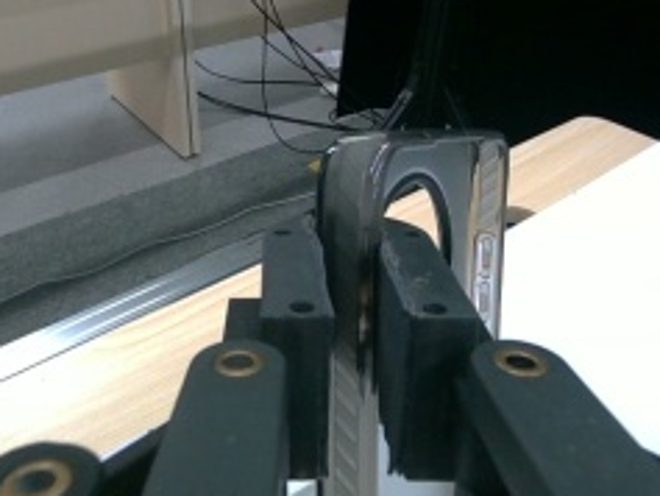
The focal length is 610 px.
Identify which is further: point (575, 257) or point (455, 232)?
point (575, 257)

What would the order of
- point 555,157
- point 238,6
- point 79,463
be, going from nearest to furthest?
point 79,463 < point 555,157 < point 238,6

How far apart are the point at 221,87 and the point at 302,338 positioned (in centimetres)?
224.3

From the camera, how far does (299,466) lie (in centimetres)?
8.3

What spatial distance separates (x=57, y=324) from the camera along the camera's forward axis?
1.25 meters

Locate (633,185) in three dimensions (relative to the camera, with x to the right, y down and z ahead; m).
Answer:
(0.267, -0.056, 0.548)

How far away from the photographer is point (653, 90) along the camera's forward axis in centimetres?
117.0

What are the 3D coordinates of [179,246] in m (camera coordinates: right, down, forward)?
(-0.382, -0.004, 1.506)

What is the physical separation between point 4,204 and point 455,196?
1749mm

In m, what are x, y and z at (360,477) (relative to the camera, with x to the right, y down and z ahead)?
(0.005, 0.040, 0.106)

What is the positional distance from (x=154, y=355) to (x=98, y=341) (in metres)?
0.04

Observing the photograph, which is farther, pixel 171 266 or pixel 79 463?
pixel 171 266

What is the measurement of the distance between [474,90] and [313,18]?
0.59m

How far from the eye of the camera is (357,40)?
5.015ft

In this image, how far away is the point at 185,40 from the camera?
5.208 feet

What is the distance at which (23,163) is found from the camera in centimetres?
177.1

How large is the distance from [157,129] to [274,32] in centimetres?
48.8

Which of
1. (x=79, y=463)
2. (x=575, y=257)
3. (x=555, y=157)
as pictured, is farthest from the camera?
(x=555, y=157)

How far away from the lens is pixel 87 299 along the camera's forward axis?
134.8 cm

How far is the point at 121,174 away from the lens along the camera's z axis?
1738mm

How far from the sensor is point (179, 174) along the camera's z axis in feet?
5.75

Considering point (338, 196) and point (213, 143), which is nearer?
point (338, 196)

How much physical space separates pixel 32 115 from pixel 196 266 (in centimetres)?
103.9
